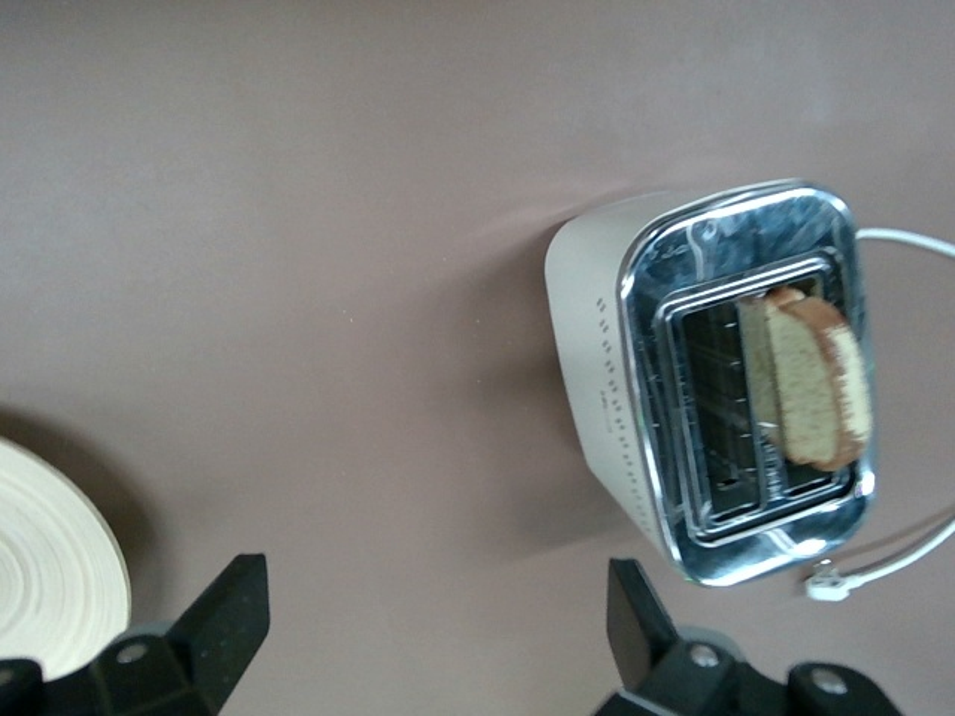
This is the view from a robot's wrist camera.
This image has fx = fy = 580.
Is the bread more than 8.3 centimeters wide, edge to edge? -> nope
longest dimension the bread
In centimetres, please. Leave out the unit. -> 10.5
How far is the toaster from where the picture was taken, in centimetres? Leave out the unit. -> 31.6
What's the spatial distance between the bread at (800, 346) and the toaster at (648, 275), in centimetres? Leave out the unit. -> 9.1
